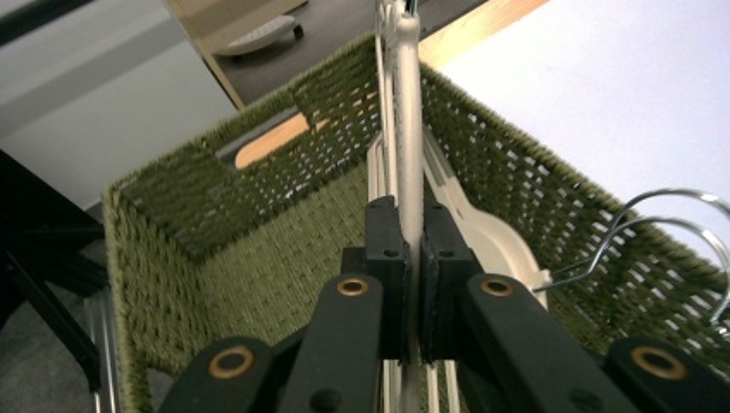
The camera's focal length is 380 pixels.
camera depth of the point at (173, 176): 31.0 centimetres.
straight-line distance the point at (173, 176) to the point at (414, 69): 28.2 centimetres.
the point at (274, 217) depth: 38.0 centimetres.
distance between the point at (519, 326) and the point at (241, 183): 31.7 centimetres.
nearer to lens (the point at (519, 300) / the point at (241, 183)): The point at (519, 300).
